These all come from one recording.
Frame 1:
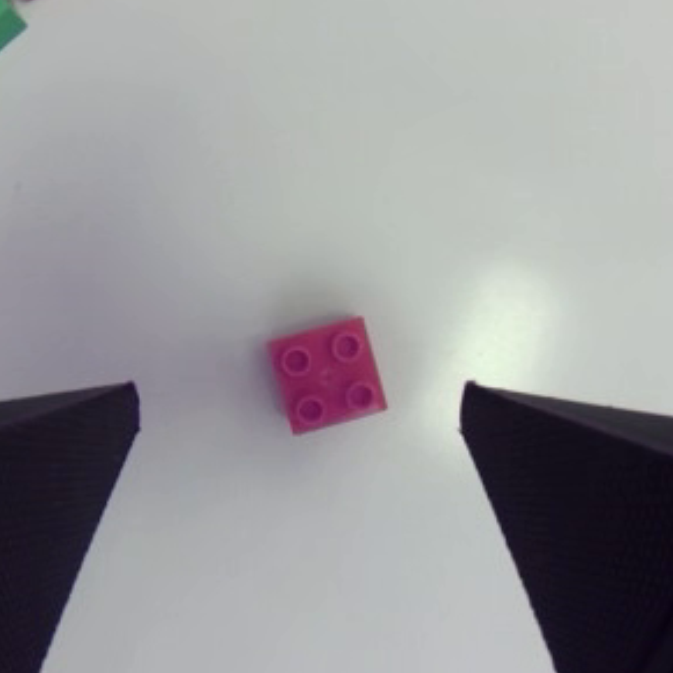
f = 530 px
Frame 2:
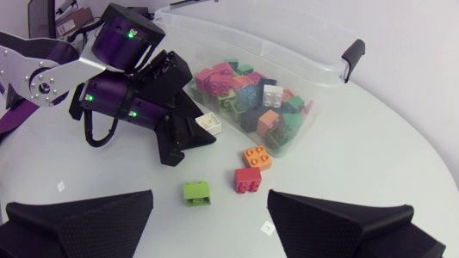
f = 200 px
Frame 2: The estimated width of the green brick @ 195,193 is 3.3 cm.
